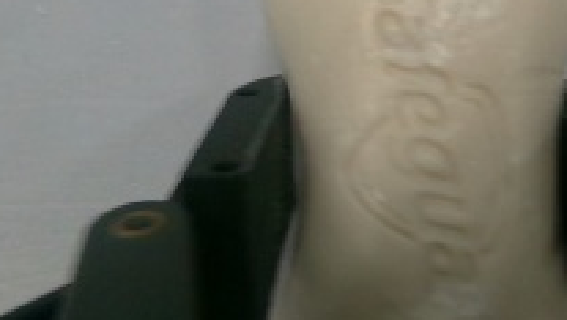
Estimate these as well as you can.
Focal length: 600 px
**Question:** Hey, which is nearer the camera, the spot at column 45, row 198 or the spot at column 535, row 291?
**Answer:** the spot at column 535, row 291

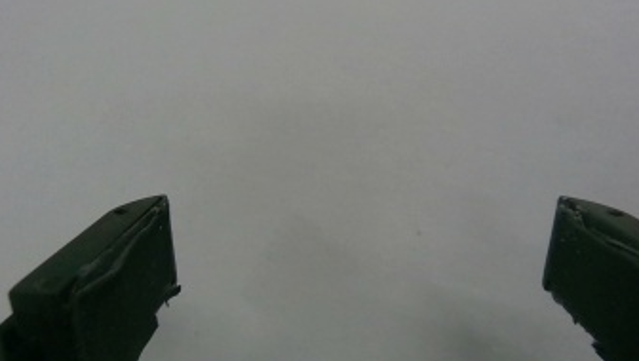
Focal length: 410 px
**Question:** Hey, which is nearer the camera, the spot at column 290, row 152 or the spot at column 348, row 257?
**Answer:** the spot at column 348, row 257

